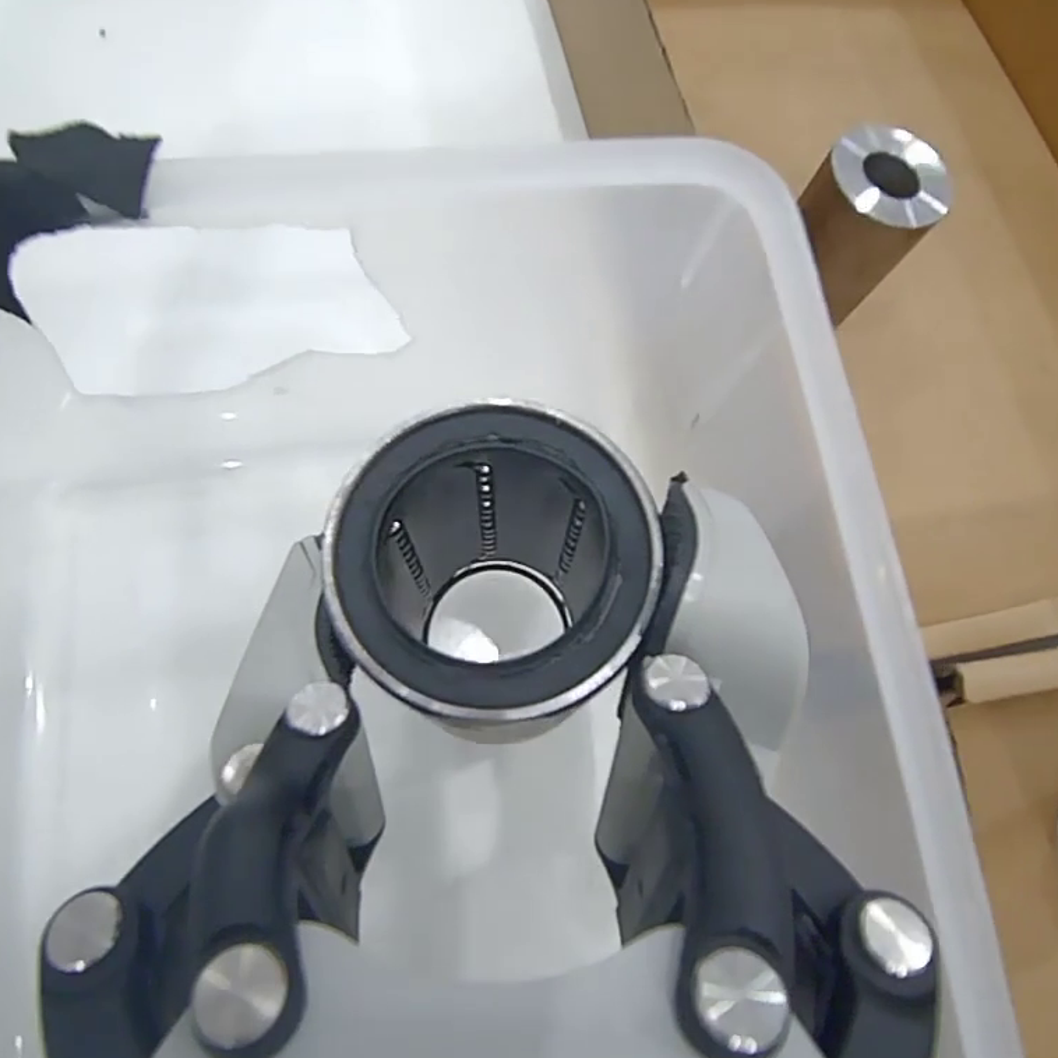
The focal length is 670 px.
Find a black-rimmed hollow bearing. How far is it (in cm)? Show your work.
Location: (494, 429)
Opposite edges: (324, 563), (659, 563)
Size in pixels = 659 - 324 = 335 px
True size: about 5.1 cm
Depth = focal length * true size / size in pixels = 670 * 5.1 / 335 = 10.2 cm
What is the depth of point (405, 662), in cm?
9.8
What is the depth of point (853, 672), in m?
0.10
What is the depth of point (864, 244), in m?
0.19
